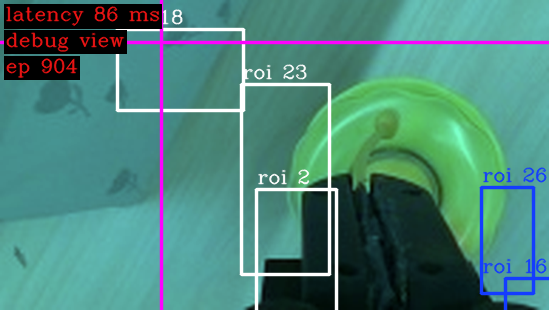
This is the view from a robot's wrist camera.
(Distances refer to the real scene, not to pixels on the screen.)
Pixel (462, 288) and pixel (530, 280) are 28.4 cm apart.
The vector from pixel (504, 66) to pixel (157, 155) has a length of 20.9 cm.
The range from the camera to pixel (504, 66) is 33.9 cm.
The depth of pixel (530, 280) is 33.6 cm.
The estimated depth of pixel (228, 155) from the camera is 38.4 cm.
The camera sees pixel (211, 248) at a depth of 38.8 cm.
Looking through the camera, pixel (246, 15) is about 38.0 cm away.
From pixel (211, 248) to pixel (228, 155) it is 6.0 cm.
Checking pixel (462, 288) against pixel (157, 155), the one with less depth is pixel (462, 288).
